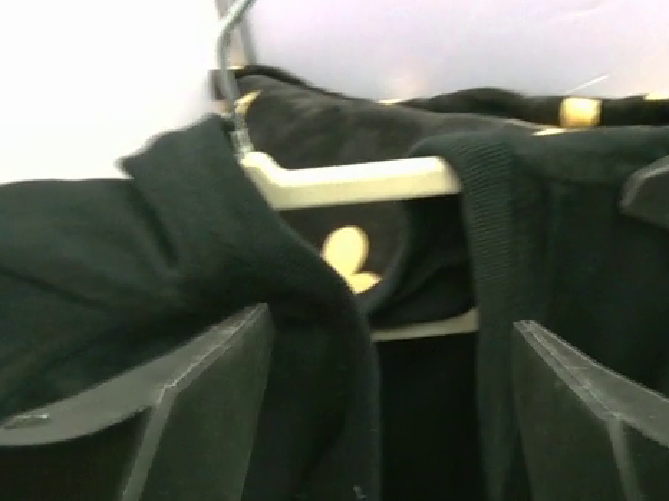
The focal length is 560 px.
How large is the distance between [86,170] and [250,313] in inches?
22.53

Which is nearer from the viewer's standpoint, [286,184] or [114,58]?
[286,184]

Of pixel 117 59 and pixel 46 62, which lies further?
pixel 117 59

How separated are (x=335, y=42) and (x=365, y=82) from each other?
61mm

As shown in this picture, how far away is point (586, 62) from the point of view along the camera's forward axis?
56.8 cm

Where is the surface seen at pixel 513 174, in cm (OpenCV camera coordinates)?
(4.8, -2.1, 14.8)

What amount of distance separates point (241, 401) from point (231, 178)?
0.052 metres

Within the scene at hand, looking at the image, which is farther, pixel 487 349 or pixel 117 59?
pixel 117 59

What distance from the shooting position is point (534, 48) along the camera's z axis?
58.8 centimetres

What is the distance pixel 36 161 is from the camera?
59.5 centimetres

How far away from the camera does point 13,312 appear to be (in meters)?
0.151

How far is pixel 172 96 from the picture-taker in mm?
719

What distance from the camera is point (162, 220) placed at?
0.138 meters

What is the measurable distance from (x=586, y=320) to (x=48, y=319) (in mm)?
154

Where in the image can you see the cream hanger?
(353,180)

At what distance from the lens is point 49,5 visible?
0.573m

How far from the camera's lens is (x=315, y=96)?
2.233 feet

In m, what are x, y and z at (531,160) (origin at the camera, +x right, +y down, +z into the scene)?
(0.053, -0.024, 0.146)
